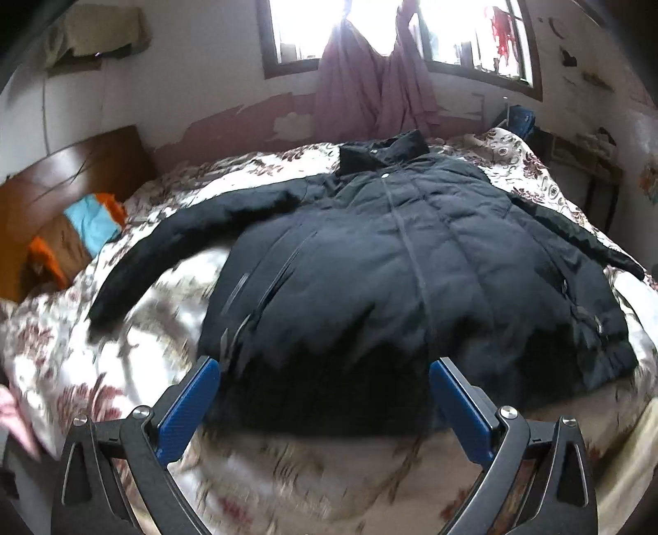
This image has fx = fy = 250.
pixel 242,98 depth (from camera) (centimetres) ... 108.8
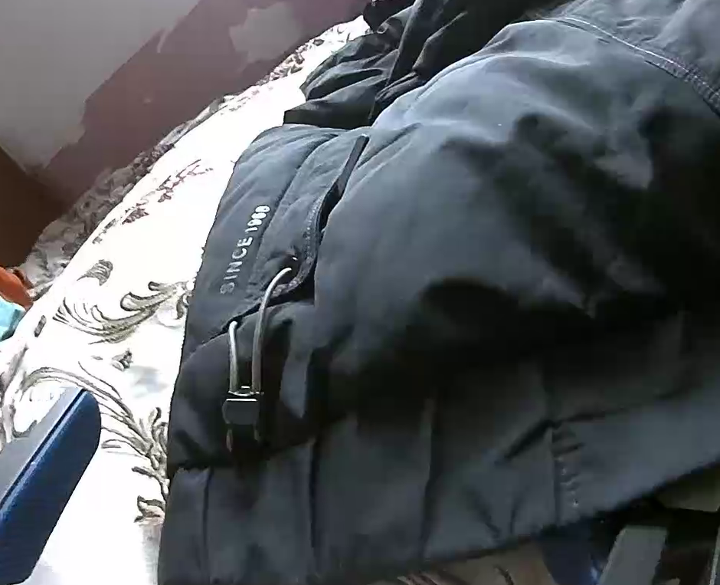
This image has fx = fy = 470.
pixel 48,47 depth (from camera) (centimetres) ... 114.6
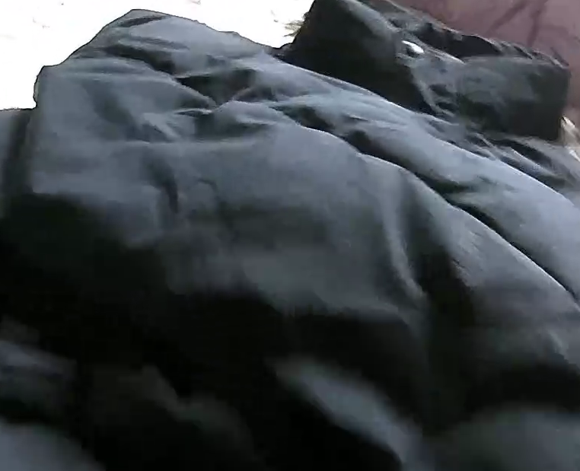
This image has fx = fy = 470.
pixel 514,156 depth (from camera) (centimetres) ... 32.8
